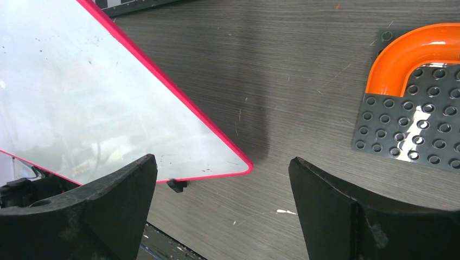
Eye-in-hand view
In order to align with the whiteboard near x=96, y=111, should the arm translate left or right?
left
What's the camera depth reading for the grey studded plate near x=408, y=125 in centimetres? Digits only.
23.2
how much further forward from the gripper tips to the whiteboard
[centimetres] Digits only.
9.2
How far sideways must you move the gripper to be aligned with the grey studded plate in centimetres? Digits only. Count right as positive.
18.4
